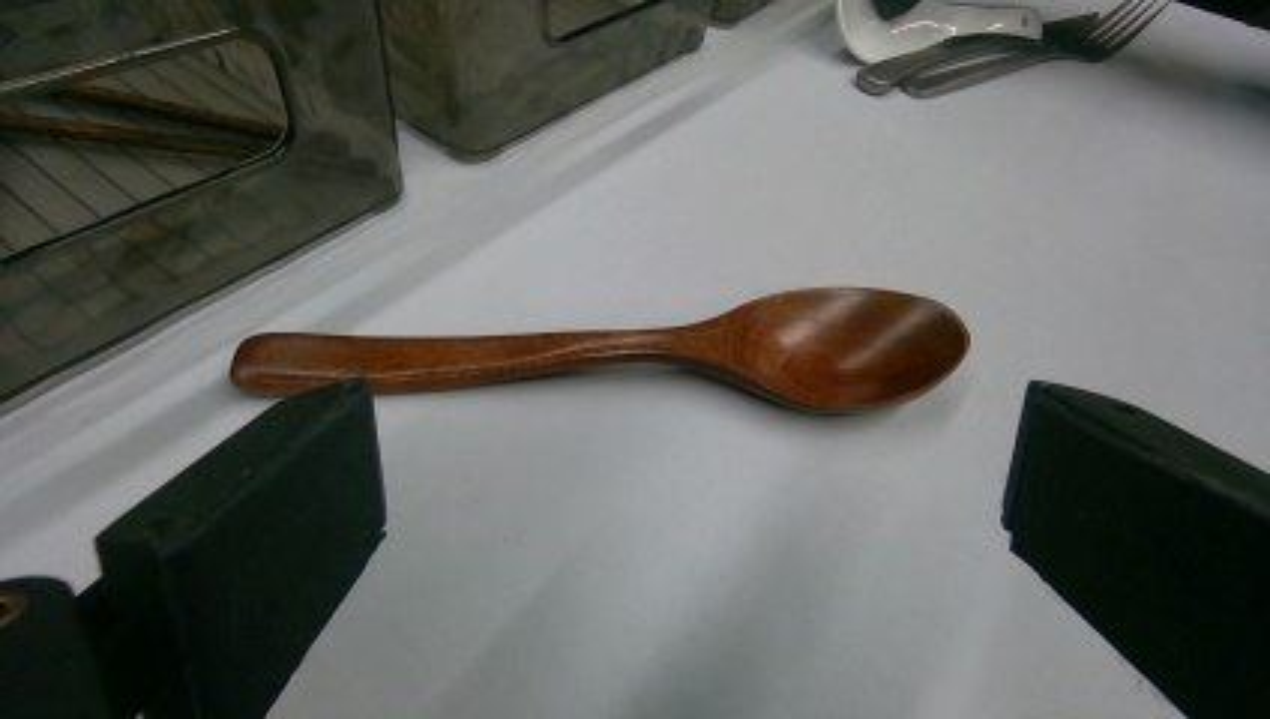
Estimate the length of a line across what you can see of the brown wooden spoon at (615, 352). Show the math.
True size ≈ 18.1 cm
Opposite edges: (238, 352), (965, 352)
Size in the image = 965 - 238 = 727 px
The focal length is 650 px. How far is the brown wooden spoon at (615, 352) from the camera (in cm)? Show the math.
Depth = focal length · true size / size in the image = 650 · 18.1 / 727 = 16.2 cm
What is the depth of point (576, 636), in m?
0.129
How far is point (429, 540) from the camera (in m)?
0.138
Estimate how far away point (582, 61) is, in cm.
23.5
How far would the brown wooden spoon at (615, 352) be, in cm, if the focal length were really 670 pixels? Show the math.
Depth = focal length · true size / size in the image = 670 · 18.1 / 727 = 16.7 cm
